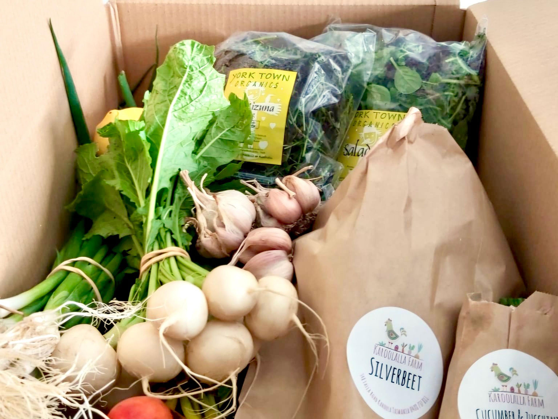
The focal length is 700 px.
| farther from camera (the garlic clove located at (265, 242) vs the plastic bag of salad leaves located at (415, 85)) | plastic bag of salad leaves |
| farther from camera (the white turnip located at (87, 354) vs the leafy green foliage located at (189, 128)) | leafy green foliage |
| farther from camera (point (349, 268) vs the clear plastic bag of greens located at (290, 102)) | clear plastic bag of greens located at (290, 102) |
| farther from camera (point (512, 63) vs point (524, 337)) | point (512, 63) |
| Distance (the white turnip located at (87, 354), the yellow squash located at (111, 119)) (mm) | 283 |
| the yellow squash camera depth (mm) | 728 |
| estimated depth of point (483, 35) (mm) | 715 |
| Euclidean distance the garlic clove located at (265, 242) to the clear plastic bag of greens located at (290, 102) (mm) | 175 |
